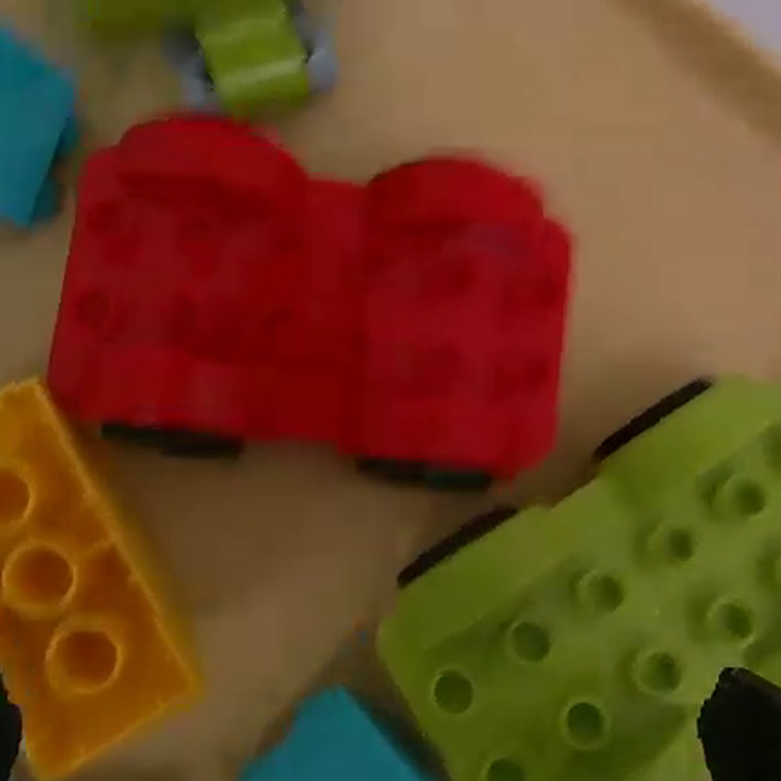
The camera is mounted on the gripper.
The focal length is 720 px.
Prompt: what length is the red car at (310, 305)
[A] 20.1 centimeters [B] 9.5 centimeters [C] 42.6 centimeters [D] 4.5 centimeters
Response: [B] 9.5 centimeters

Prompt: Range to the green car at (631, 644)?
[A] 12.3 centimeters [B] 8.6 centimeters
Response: [A] 12.3 centimeters

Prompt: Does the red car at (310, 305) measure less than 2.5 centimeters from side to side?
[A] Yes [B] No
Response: [B] No

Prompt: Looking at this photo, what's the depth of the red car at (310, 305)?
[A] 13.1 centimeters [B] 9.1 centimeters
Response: [A] 13.1 centimeters

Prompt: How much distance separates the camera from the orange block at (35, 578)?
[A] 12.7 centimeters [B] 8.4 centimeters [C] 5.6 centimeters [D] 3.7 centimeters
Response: [A] 12.7 centimeters

